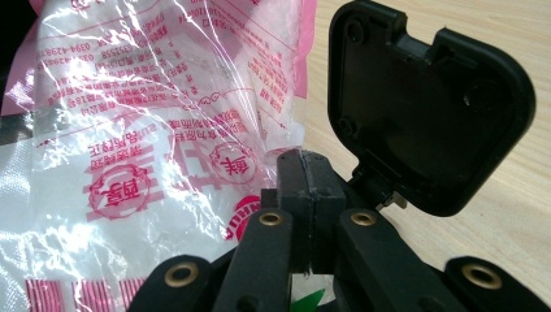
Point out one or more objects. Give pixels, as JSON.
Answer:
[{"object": "bag", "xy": [143, 130]}]

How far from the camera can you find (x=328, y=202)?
0.08 meters

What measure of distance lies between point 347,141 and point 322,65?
196mm

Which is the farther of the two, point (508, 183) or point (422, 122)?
point (508, 183)

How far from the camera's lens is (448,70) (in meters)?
0.08

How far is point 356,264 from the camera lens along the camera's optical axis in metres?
0.06

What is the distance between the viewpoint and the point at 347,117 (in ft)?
0.45

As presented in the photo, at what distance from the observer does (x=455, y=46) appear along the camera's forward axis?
73 millimetres

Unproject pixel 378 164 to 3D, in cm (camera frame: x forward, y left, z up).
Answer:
(13.2, -4.9, -0.4)

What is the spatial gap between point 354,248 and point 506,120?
0.05 metres

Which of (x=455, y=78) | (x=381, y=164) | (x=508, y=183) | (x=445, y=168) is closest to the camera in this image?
(x=455, y=78)

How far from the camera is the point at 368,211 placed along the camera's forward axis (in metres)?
0.07

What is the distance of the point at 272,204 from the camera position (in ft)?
0.30

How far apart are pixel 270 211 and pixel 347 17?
0.248 ft

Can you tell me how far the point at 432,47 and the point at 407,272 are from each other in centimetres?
6.1

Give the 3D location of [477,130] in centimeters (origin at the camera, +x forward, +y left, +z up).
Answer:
(8.0, -5.8, 0.7)

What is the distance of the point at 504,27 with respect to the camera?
0.883 ft

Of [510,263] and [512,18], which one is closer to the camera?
[510,263]
